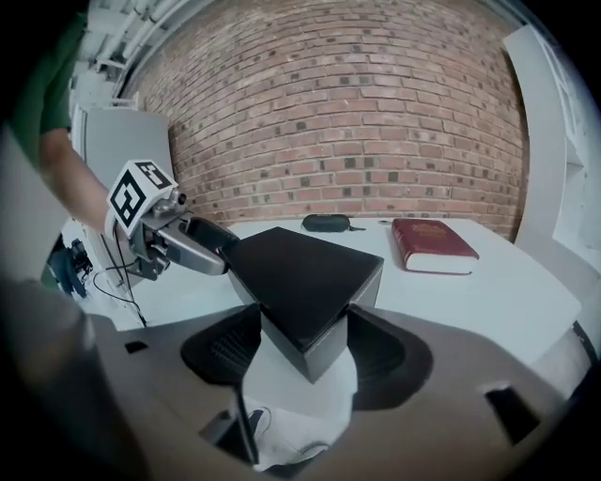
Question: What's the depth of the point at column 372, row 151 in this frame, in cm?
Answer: 48.0 centimetres

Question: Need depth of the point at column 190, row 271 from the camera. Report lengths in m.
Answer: 0.325 metres

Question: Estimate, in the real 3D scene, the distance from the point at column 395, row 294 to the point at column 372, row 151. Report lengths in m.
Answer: 0.529 metres

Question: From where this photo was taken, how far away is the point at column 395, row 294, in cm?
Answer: 20.0 centimetres

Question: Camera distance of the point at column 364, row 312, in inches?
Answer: 2.9 inches

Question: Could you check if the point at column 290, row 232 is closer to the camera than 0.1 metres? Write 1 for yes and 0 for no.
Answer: 0

